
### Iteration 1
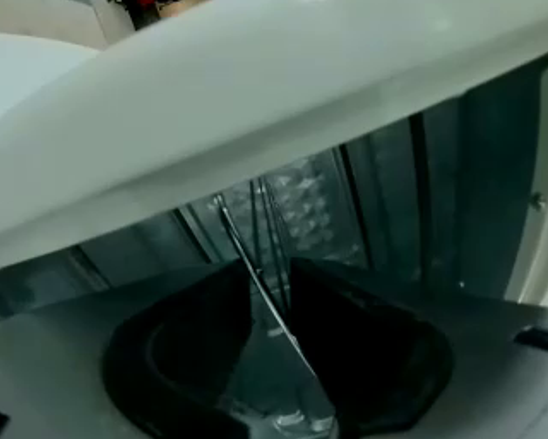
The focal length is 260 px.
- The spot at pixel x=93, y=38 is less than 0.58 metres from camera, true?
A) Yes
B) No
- B) No
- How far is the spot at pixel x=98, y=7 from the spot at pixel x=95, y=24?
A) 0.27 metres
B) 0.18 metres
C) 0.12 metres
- A) 0.27 metres

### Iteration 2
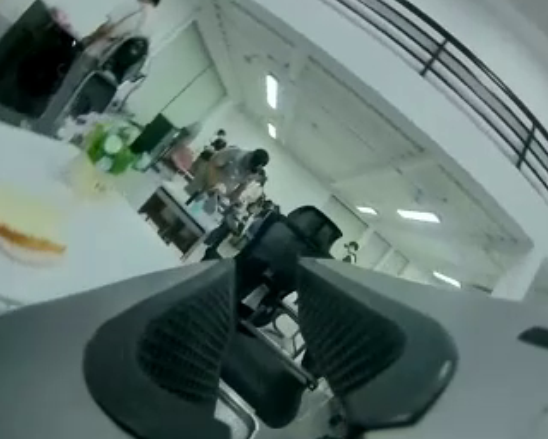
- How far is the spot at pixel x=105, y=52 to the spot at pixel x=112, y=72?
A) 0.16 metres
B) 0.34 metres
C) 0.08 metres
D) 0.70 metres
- A) 0.16 metres
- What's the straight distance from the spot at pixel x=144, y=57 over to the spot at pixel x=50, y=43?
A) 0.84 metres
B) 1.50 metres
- A) 0.84 metres
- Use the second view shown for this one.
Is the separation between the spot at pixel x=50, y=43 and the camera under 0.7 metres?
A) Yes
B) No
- B) No
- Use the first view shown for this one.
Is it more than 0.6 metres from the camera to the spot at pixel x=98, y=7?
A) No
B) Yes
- B) Yes
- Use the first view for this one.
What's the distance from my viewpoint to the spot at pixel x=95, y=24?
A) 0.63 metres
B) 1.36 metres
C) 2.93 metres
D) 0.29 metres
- B) 1.36 metres
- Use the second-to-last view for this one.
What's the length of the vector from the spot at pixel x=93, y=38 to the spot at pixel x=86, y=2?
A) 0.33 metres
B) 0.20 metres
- A) 0.33 metres
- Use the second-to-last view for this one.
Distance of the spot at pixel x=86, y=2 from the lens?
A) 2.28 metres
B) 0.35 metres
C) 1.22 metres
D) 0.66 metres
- C) 1.22 metres
